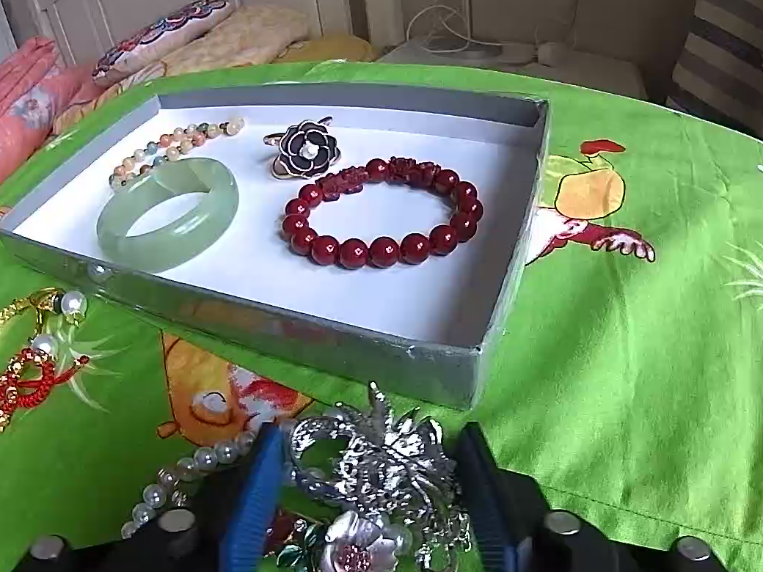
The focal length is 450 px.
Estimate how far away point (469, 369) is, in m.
0.115
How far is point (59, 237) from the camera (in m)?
0.235
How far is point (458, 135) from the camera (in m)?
0.235
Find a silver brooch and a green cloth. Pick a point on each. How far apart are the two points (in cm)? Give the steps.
Silver brooch: at (394, 471), depth ≈ 11.5 cm
Green cloth: at (667, 405), depth ≈ 12.4 cm
Offset in the image plane ≈ 9.2 cm
Depth offset = 12.4 - 11.5 = 0.9 cm
Straight-line distance = √(offset in the image plane² + depth offset²) = √(9.2² + 0.9²) = 9.2 cm
